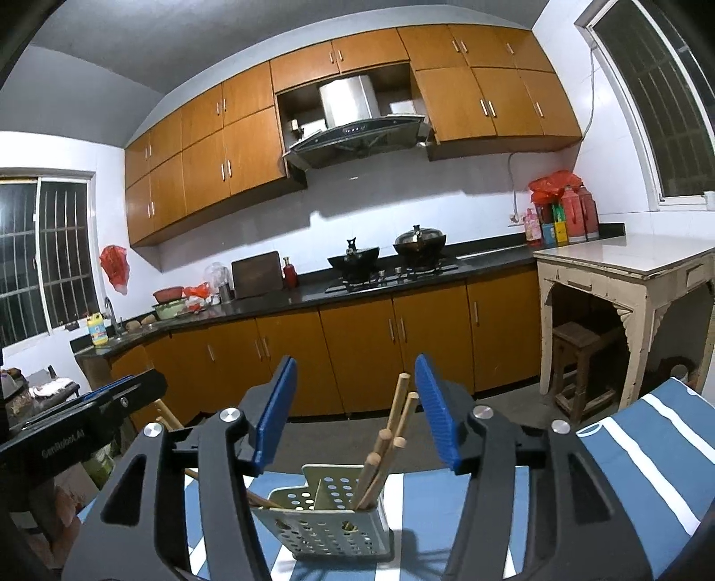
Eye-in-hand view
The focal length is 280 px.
(1) what is distance of pixel (493,335) to the camera
Solution: about 1.31 m
(2) How far from the camera would you say pixel (443,496) is?
Solution: about 0.30 m
(3) Say how far pixel (257,222) is from pixel (485,378).
Solution: about 1.89 m
(4) Work out how far pixel (426,291) is from the camera's viewpoint.
Solution: about 1.32 m
(5) If you measured from the camera, would pixel (500,142) or pixel (585,381) be closer?
Solution: pixel (585,381)
(6) Distance of pixel (257,222) from the lens?
Solution: about 1.98 m
(7) Is pixel (485,378) at less than 0.9 m from the camera? Answer yes or no.
Solution: no
